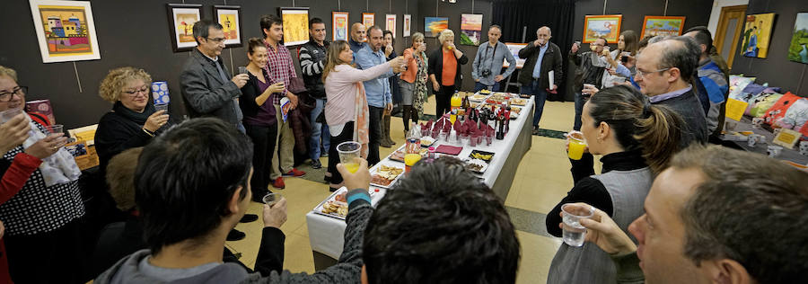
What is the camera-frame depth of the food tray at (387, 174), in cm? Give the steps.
Edges: (370, 171), (404, 171)
True span across the view: about 23.8 cm
Span in pixels = 404 - 370 = 34 px
Focal length: about 370 px
Distance = focal length * true span / span in pixels = 370 * 23.8 / 34 = 259.0 cm
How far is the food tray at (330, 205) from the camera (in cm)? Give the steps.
Edges: (313, 209), (347, 209)
True span across the view: about 20.3 cm
Span in pixels = 347 - 313 = 34 px
Distance = focal length * true span / span in pixels = 370 * 20.3 / 34 = 220.9 cm
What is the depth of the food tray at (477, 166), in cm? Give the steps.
Edges: (464, 159), (485, 170)
True span across the view: about 17.7 cm
Span in pixels = sqrt((485 - 464)^2 + (170 - 159)^2) = 24 px
Distance = focal length * true span / span in pixels = 370 * 17.7 / 24 = 272.9 cm
